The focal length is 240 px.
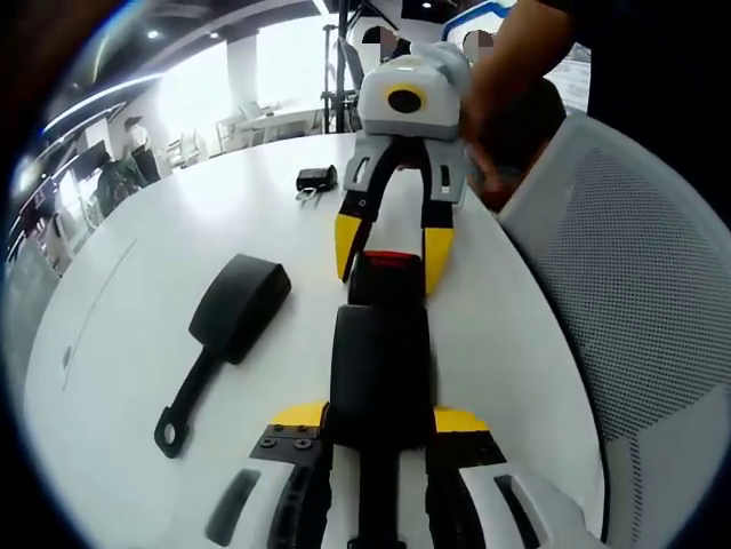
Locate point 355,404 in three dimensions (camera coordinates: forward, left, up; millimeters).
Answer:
(97, 9, -49)

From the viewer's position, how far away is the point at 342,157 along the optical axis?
39.7 centimetres

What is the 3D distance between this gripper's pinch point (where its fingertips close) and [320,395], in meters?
0.038

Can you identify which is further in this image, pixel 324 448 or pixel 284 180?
pixel 284 180

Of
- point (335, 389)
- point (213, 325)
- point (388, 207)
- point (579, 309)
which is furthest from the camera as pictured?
point (388, 207)

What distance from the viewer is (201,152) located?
8.063ft

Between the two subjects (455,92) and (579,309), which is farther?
(579,309)

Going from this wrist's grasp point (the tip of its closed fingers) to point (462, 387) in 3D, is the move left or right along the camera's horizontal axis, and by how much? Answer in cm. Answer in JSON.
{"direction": "right", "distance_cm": 4.8}

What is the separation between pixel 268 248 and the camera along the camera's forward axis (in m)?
0.217

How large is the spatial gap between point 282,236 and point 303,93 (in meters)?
3.803

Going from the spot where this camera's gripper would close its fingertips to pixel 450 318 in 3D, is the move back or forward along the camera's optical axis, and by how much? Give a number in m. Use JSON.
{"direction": "forward", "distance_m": 0.049}

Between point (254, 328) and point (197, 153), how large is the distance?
3966mm

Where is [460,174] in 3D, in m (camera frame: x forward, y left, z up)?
(0.164, -0.066, 0.092)

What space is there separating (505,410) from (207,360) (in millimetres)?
195

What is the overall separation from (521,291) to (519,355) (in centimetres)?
6.5

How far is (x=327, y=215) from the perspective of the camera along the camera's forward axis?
25.3cm

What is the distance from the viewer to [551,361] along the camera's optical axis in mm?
137

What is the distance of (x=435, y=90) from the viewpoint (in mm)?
119

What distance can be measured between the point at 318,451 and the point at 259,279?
11.9 cm

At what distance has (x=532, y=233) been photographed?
21.9cm

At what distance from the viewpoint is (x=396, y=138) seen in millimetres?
173

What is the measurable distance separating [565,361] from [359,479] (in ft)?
0.532

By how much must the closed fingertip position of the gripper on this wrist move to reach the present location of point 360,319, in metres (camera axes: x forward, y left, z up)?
(0.005, 0.011, 0.045)

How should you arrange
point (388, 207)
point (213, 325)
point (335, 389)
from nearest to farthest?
point (335, 389) < point (213, 325) < point (388, 207)

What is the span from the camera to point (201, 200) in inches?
12.56

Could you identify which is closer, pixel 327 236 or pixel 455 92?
pixel 455 92

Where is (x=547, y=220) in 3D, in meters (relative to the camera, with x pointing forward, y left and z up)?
(0.199, -0.181, 0.076)
